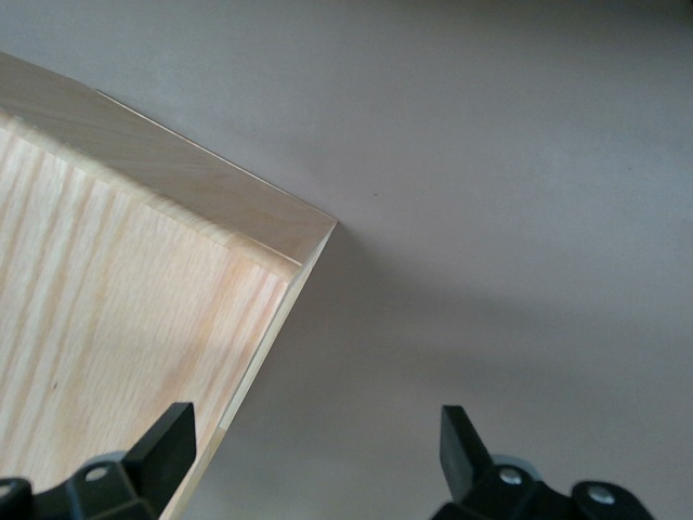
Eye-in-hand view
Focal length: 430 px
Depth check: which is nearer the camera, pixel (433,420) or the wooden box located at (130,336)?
From the camera's viewpoint, the closer of pixel (433,420) and the wooden box located at (130,336) is the wooden box located at (130,336).
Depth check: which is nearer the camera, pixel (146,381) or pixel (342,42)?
From the camera's viewpoint, the closer of pixel (146,381) and pixel (342,42) is pixel (146,381).
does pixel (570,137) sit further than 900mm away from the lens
no
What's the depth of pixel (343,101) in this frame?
In camera coordinates, pixel (343,101) has a depth of 439mm.
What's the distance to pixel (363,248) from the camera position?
The range from the camera to pixel (363,248) is 477mm.
